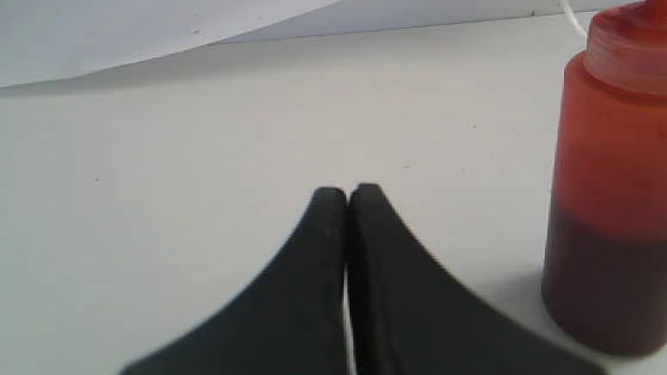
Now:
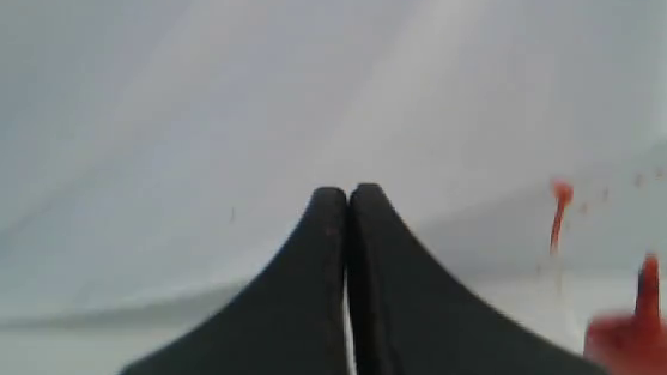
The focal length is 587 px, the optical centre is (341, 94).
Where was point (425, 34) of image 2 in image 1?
out of view
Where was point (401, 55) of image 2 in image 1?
out of view
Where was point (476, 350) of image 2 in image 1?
on the gripper
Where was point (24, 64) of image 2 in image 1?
out of view
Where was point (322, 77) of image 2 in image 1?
out of view
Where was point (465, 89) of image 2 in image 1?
out of view
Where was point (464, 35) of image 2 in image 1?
out of view
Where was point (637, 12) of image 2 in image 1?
out of view
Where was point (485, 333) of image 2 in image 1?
on the gripper
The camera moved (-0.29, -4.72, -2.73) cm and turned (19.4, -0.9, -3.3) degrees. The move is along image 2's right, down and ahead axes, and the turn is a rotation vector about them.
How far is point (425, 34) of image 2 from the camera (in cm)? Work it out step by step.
In image 1: out of view, so can't triangulate
Depth by eye ≈ 58.7 cm
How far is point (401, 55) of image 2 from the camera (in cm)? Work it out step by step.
In image 1: out of view, so can't triangulate
Depth by eye ≈ 59.1 cm
